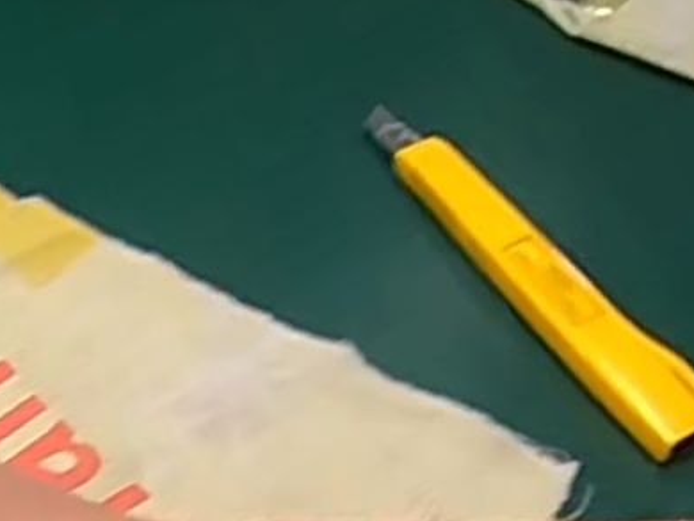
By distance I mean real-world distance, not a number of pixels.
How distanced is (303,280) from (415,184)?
0.296 meters

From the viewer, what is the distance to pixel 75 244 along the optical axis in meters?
0.365

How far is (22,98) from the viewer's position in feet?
2.228

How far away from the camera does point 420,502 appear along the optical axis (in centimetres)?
32.2

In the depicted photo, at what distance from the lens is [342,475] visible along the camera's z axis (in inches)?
12.80

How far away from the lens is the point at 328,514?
0.319 m

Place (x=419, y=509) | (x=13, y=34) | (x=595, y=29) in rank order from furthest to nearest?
(x=13, y=34) > (x=595, y=29) > (x=419, y=509)

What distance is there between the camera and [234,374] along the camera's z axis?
343 mm

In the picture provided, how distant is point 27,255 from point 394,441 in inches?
4.37

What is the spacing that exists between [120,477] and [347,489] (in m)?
0.053

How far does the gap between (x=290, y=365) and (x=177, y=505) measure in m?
0.049

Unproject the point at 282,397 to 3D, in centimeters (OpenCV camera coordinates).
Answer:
(-1.6, 3.4, 33.9)

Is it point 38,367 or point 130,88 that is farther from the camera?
point 130,88

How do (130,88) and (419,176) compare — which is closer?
(419,176)

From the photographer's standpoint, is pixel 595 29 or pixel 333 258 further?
pixel 333 258

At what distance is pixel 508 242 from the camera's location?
36.7 centimetres

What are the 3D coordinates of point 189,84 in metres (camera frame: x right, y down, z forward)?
(-0.077, -0.086, 0.656)

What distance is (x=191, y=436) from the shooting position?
1.076 ft

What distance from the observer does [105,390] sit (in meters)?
0.335

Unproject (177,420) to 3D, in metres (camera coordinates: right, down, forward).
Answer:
(-0.041, 0.039, 0.331)

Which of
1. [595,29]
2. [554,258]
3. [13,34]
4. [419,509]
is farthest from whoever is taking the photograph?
[13,34]

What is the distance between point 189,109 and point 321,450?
36.0cm
